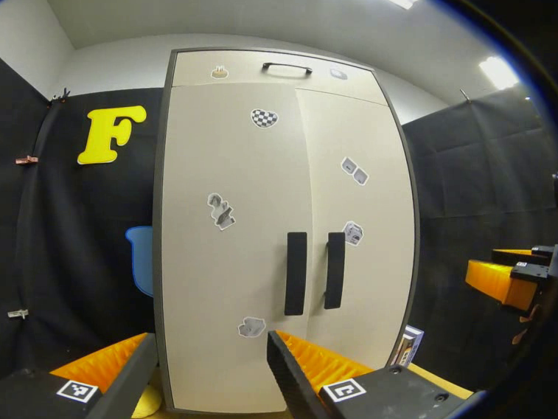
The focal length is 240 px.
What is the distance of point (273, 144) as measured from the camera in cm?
40.1

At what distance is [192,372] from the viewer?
314 mm

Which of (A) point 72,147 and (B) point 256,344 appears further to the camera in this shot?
(A) point 72,147

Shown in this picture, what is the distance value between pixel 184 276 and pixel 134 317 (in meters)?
0.635

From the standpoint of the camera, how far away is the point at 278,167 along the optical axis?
15.53 inches

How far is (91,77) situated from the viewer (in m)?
0.764

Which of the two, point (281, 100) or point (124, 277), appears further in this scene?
point (124, 277)

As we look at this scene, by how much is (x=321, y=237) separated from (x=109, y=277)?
30.89 inches

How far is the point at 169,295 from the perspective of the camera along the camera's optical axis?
1.076 ft

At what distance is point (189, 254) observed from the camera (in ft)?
1.115

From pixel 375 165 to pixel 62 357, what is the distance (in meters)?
1.338

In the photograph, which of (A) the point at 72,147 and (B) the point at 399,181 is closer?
(B) the point at 399,181

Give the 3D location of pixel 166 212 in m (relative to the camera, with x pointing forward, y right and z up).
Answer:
(0.346, -0.178, -0.005)

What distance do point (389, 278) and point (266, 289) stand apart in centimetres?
25.0

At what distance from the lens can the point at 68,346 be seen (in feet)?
1.700

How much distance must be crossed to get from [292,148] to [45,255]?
960 mm

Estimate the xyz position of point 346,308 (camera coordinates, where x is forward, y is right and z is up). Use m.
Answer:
(0.387, 0.134, -0.197)

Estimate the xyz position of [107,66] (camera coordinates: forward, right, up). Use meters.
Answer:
(0.815, -0.838, 0.956)

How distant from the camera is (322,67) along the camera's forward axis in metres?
0.482

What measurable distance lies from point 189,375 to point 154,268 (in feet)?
0.816

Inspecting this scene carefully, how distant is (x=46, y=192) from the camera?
1.906 feet
